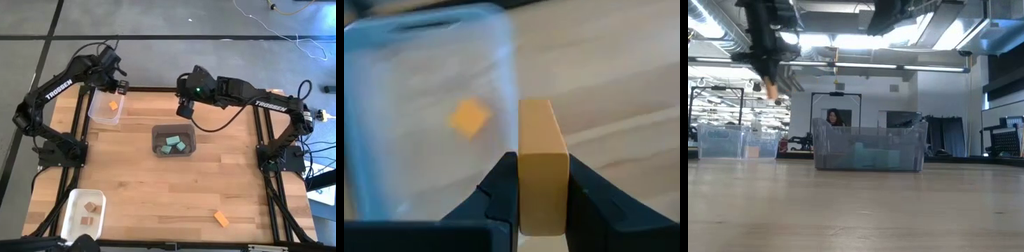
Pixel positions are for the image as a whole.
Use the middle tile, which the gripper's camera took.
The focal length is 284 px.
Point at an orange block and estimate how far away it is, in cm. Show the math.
Position in the image: (543, 156)
Endpoints: (518, 168), (569, 168)
Apparent size = 569 - 518 = 51 px
Real size ≈ 1.5 cm
Depth = focal length × real size / apparent size = 284 × 1.5 / 51 = 8.4 cm
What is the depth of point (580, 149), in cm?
32.0
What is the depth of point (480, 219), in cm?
6.1
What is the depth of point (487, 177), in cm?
8.5
